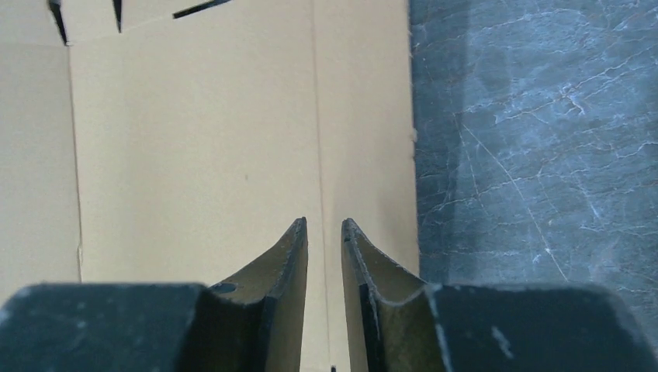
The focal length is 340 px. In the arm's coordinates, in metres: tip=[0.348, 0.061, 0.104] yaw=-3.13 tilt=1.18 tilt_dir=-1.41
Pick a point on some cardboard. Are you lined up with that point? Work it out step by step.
Cardboard: at (238, 102)
Going straight down, the gripper lands at: (370, 244)
Error right in the picture ≈ -0.093 m
Error up in the picture ≈ 0.109 m
Picture right, in the arm's axes = (cos(yaw), sin(yaw)) = (cos(-3.13), sin(-3.13)) = (-1.000, -0.012)
Picture up, in the arm's axes = (-sin(yaw), cos(yaw)) = (0.012, -1.000)
Move = error right × picture right + error up × picture up = -0.093 × (-1.000, -0.012) + 0.109 × (0.012, -1.000) = (0.094, -0.108) m
Goal = tip + move = (0.348, 0.061) + (0.094, -0.108) = (0.442, -0.047) m
Distance to move = √(0.094² + (-0.108)²) = 0.143 m
Lined up (within 0.02 m)? 0.143 ≥ 0.02, so no
